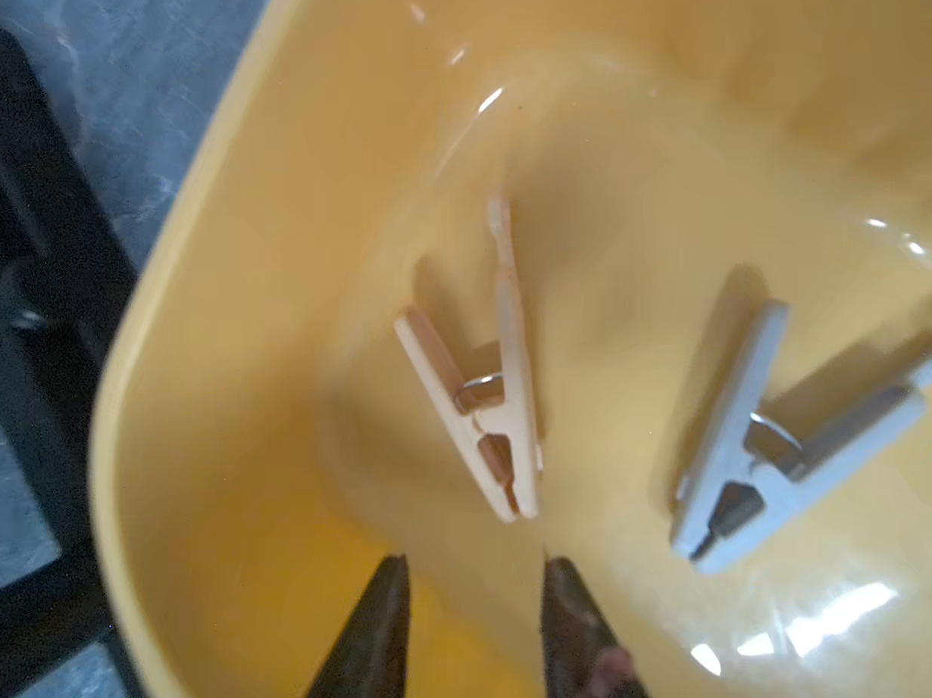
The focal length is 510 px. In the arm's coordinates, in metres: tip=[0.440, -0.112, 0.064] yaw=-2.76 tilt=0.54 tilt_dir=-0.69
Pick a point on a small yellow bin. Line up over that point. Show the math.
Small yellow bin: pixel (157, 306)
Where the gripper would land: (523, 505)
Gap right in the image ≈ -0.065 m
Gap up in the image ≈ 0.048 m
Image right, in the arm's axes = (cos(yaw), sin(yaw)) = (cos(-2.76), sin(-2.76)) = (-0.928, -0.372)
Image up, in the arm's axes = (-sin(yaw), cos(yaw)) = (0.372, -0.928)
Move = gap right × image right + gap up × image up = -0.065 × (-0.928, -0.372) + 0.048 × (0.372, -0.928) = (0.078, -0.020) m
New position = tip + move = (0.440, -0.112) + (0.078, -0.020) = (0.518, -0.132) m
Distance to move = √(0.078² + (-0.020)²) = 0.081 m
Lined up already (within 0.02 m)? 0.081 ≥ 0.02, so no
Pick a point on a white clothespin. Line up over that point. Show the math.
White clothespin: pixel (797, 440)
Where the gripper would land: (523, 505)
Gap right in the image ≈ 0.064 m
Gap up in the image ≈ 0.019 m
Image right, in the arm's axes = (cos(yaw), sin(yaw)) = (cos(-2.76), sin(-2.76)) = (-0.928, -0.372)
Image up, in the arm's axes = (-sin(yaw), cos(yaw)) = (0.372, -0.928)
Move = gap right × image right + gap up × image up = 0.064 × (-0.928, -0.372) + 0.019 × (0.372, -0.928) = (-0.052, -0.041) m
New position = tip + move = (0.440, -0.112) + (-0.052, -0.041) = (0.388, -0.153) m
Distance to move = √((-0.052)² + (-0.041)²) = 0.066 m
Lined up already (within 0.02 m)? 0.066 ≥ 0.02, so no
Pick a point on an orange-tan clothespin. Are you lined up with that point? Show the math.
Orange-tan clothespin: pixel (489, 403)
Where the gripper would land: (523, 505)
Gap right in the image ≈ -0.010 m
Gap up in the image ≈ 0.023 m
Image right, in the arm's axes = (cos(yaw), sin(yaw)) = (cos(-2.76), sin(-2.76)) = (-0.928, -0.372)
Image up, in the arm's axes = (-sin(yaw), cos(yaw)) = (0.372, -0.928)
Move = gap right × image right + gap up × image up = -0.010 × (-0.928, -0.372) + 0.023 × (0.372, -0.928) = (0.018, -0.018) m
New position = tip + move = (0.440, -0.112) + (0.018, -0.018) = (0.458, -0.130) m
Distance to move = √(0.018² + (-0.018)²) = 0.025 m
Lined up (within 0.02 m)? 0.025 ≥ 0.02, so no
